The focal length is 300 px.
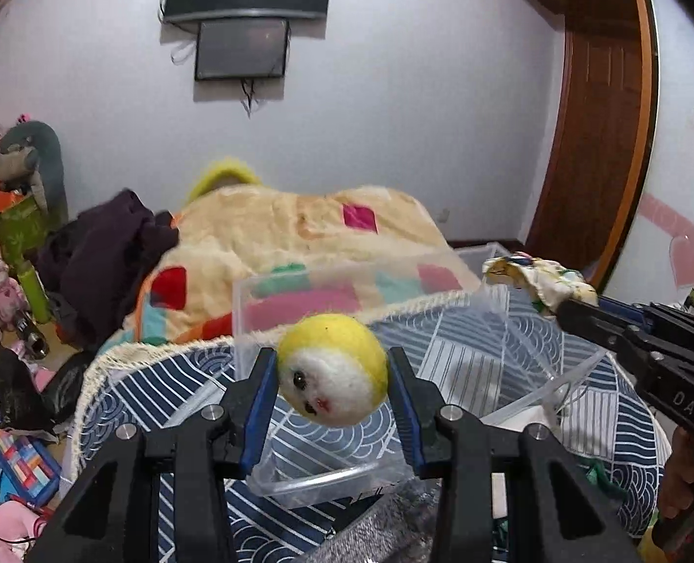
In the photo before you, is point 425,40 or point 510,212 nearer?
point 425,40

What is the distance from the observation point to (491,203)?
1.926 meters

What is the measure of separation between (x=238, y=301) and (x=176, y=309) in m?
0.364

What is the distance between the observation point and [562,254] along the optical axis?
1.782 metres

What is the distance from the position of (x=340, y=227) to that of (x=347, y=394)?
1.985 ft

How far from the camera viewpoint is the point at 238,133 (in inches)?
47.79

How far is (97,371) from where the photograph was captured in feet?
0.734

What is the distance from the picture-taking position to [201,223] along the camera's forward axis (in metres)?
0.625

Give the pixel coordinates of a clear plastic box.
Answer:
(285, 302)

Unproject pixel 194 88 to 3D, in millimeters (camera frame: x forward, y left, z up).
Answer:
(1014, 675, 872)

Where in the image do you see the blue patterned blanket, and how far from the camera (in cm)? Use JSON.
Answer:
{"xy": [471, 356], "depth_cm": 26.1}

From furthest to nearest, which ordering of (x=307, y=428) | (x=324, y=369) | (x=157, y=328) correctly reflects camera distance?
(x=157, y=328) → (x=307, y=428) → (x=324, y=369)

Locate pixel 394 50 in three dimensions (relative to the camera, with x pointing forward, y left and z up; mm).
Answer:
(1179, -257, 1171)

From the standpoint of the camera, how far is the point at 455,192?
1.782m

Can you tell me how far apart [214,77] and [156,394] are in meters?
1.297

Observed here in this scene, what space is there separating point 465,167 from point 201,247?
1676 mm

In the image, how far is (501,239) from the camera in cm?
216.5

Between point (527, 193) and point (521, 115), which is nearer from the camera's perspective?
point (521, 115)

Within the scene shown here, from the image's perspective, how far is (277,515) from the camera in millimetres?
145

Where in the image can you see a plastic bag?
[373,546]
